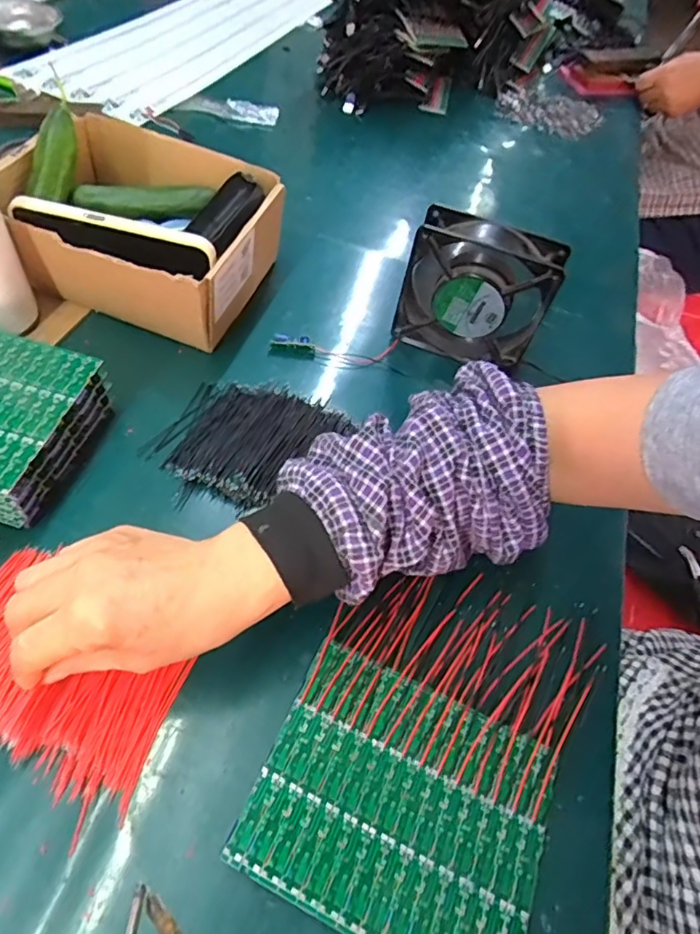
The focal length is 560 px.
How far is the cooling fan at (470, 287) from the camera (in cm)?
48.8
